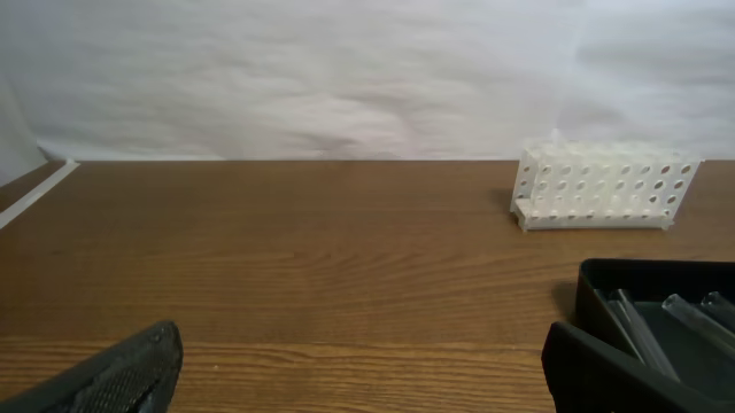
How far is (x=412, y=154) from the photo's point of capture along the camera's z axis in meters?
0.64

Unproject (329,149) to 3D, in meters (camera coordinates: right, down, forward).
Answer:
(-0.052, -0.100, 0.644)

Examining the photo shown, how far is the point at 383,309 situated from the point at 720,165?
25.06 inches

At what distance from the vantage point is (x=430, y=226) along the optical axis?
46.0 centimetres

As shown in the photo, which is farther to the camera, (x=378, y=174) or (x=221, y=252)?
(x=378, y=174)

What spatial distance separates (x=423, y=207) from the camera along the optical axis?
1.651 ft

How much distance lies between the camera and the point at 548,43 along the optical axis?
1.785 feet

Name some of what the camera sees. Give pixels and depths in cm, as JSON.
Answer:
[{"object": "white backdrop", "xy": [343, 69], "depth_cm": 57.9}]

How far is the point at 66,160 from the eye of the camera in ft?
2.22

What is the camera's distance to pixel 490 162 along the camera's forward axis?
62.6 centimetres

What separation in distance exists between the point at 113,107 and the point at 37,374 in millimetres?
479

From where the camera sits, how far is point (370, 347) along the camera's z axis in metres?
0.31

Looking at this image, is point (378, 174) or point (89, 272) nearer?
point (89, 272)

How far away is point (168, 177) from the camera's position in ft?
1.97

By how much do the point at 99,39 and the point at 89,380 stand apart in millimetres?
682

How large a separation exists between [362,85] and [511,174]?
274 mm

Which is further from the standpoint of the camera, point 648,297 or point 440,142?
point 440,142

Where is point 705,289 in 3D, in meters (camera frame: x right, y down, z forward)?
(0.310, 0.074, 0.330)
